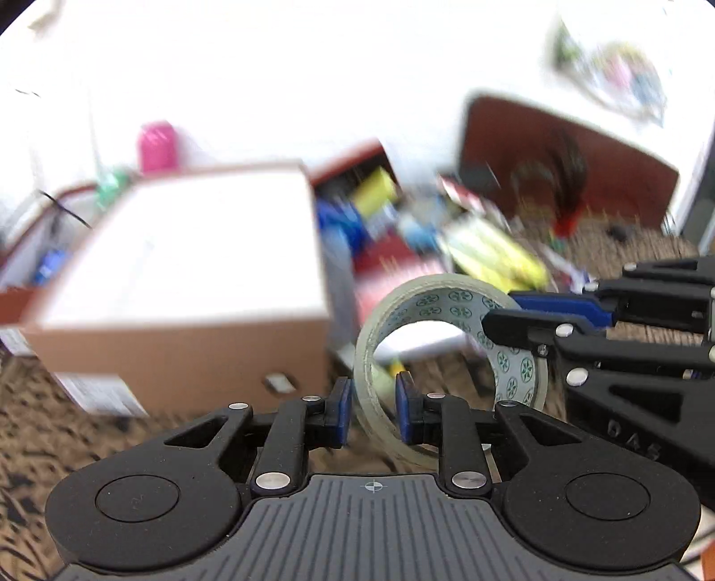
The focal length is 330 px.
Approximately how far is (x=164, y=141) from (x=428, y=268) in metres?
0.410

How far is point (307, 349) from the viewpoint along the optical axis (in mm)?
227

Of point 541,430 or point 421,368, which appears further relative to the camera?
point 421,368

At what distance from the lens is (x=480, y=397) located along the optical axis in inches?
12.10

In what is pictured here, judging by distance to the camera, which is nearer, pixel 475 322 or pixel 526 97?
pixel 475 322

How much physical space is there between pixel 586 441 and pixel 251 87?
1.811ft

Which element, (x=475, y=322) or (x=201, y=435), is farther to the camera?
(x=475, y=322)

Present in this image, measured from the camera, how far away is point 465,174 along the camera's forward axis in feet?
1.685

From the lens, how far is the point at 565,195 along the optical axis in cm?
51.0

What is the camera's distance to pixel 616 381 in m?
0.083

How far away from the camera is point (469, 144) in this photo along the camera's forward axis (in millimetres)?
537

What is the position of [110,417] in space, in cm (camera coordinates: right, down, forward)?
(-24.9, 10.9, 23.3)

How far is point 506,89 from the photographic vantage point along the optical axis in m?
0.489

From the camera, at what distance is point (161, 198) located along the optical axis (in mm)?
399

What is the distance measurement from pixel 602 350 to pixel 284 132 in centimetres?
52.3

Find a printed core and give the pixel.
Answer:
(447, 353)

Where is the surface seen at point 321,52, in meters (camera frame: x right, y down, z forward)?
(-0.074, -0.381, 0.397)

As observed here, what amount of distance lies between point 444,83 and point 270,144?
0.310 m
